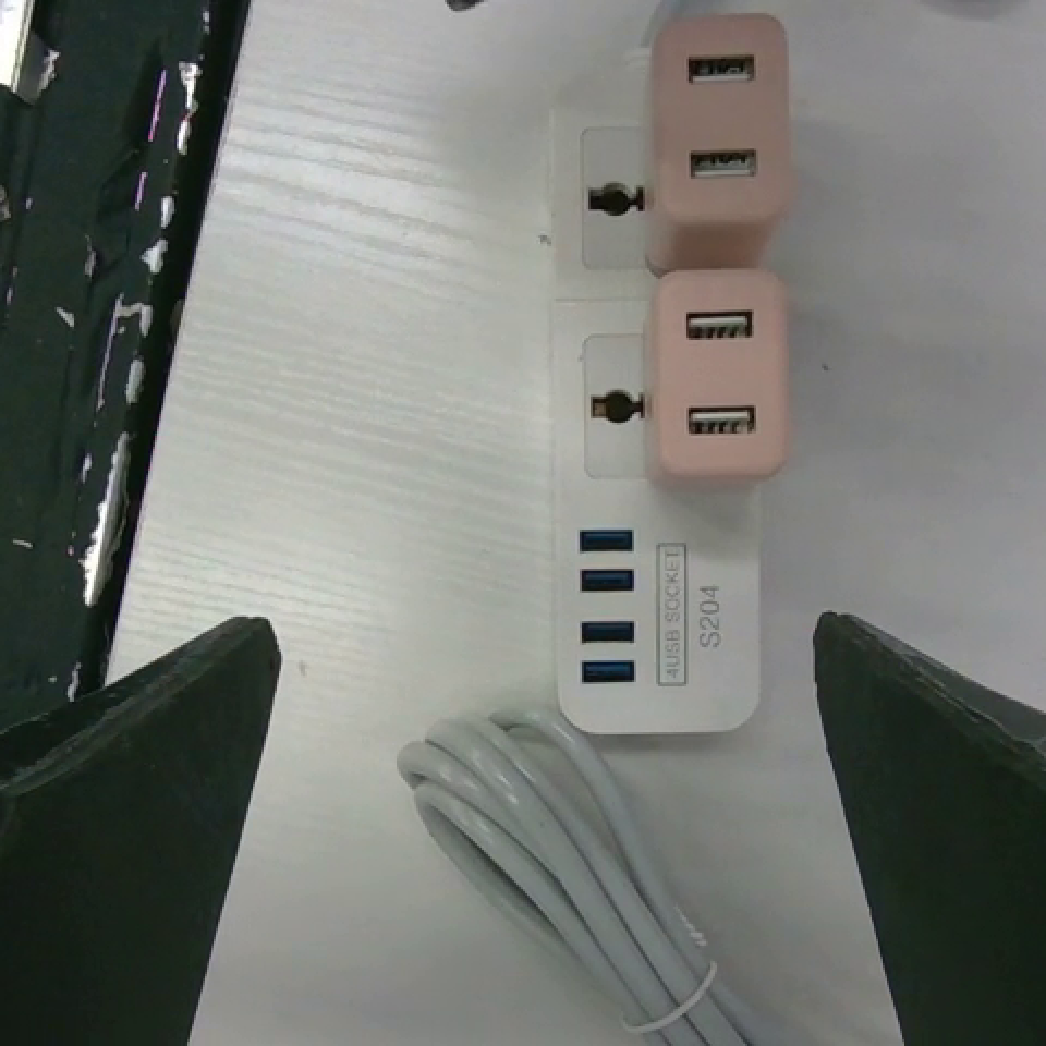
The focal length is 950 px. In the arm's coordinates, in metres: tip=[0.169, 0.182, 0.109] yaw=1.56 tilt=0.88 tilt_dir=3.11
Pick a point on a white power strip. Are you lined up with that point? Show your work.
White power strip: pixel (672, 680)
Going straight down, the gripper lands at: (534, 587)
Gap right in the image ≈ 0.033 m
Gap up in the image ≈ -0.020 m
Image right, in the arm's axes = (cos(yaw), sin(yaw)) = (cos(1.56), sin(1.56)) = (0.011, 1.000)
Image up, in the arm's axes = (-sin(yaw), cos(yaw)) = (-1.000, 0.011)
Move = gap right * image right + gap up * image up = 0.033 * (0.011, 1.000) + (-0.020) * (-1.000, 0.011) = (0.020, 0.033) m
Goal = tip + move = (0.169, 0.182) + (0.020, 0.033) = (0.189, 0.215) m
Distance to move = sqrt(0.020^2 + 0.033^2) = 0.039 m
Lined up (within 0.02 m)? 0.039 >= 0.02, so no
